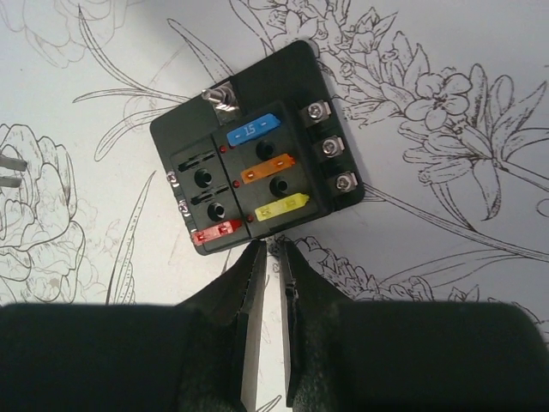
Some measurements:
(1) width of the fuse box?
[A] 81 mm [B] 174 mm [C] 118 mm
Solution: A
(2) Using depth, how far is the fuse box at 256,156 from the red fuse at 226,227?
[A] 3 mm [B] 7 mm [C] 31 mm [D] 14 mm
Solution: C
